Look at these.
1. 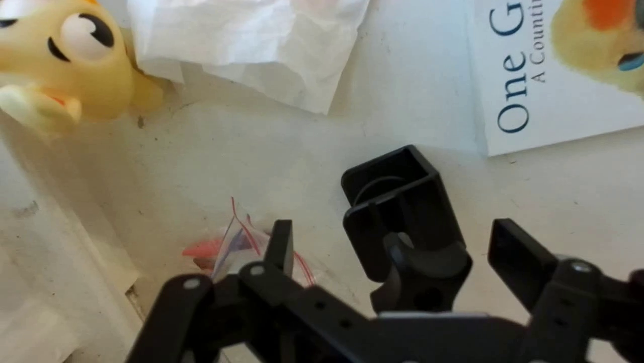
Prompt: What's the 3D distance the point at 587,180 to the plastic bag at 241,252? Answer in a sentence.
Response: The direct distance between the point at 587,180 and the plastic bag at 241,252 works out to 24.0 cm.

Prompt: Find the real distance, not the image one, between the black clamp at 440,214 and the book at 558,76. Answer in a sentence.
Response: The book at 558,76 lies at a distance from the black clamp at 440,214 of about 11.4 cm.

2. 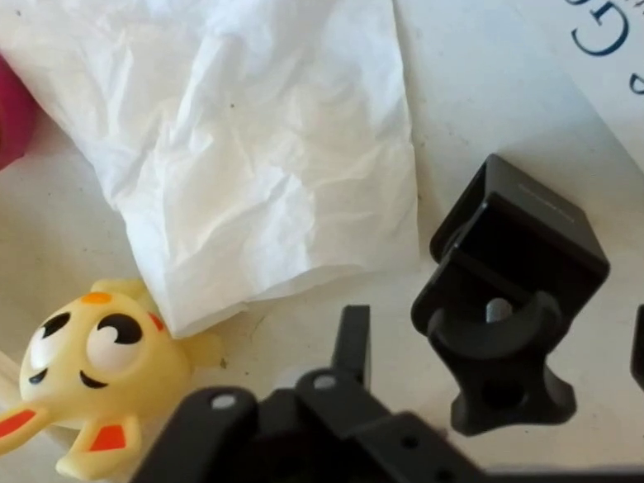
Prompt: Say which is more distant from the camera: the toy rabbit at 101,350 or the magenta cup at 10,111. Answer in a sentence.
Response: Between the toy rabbit at 101,350 and the magenta cup at 10,111, the one lying at greater depth is the magenta cup.

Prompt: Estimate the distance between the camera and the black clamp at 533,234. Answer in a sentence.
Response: The black clamp at 533,234 appears at a camera distance of 18.4 cm.

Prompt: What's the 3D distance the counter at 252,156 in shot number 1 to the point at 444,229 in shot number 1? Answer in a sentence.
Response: The direct distance between the counter at 252,156 in shot number 1 and the point at 444,229 in shot number 1 works out to 13.3 cm.

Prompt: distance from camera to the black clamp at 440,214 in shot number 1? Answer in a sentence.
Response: Looking through the camera, the black clamp at 440,214 in shot number 1 is about 18.3 cm away.

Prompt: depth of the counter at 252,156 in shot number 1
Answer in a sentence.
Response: The estimated depth of the counter at 252,156 in shot number 1 from the camera is 25.0 cm.

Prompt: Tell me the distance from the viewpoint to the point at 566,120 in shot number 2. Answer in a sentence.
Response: Measured from the camera, the point at 566,120 in shot number 2 is 23.4 cm away.

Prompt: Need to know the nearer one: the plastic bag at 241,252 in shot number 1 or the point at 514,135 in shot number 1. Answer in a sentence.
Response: Looking at the plastic bag at 241,252 in shot number 1 and the point at 514,135 in shot number 1, what sits nearer the lens is the point at 514,135 in shot number 1.

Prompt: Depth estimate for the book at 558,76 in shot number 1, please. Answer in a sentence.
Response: The book at 558,76 in shot number 1 is at a depth of 21.4 cm.

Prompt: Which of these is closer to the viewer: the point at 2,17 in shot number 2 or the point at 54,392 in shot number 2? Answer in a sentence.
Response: Comparing how far the point at 2,17 in shot number 2 and the point at 54,392 in shot number 2 are from the camera, the nearer is the point at 54,392 in shot number 2.

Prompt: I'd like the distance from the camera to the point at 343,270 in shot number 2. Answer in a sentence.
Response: The distance between the lens and the point at 343,270 in shot number 2 is 23.1 cm.

